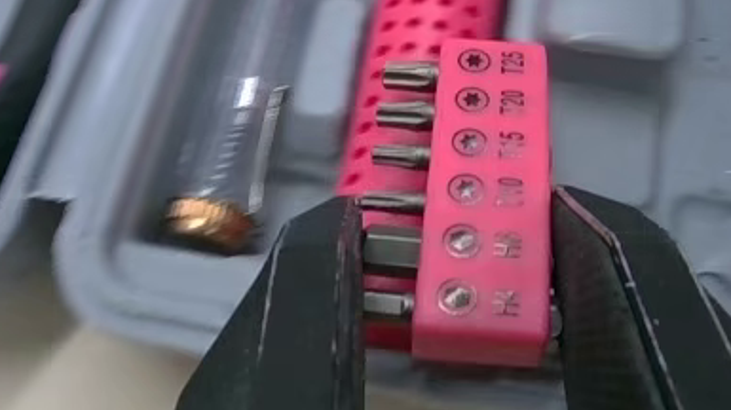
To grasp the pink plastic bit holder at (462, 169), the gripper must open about 1.6 centimeters.
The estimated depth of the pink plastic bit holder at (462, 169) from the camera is 9.8 centimeters.
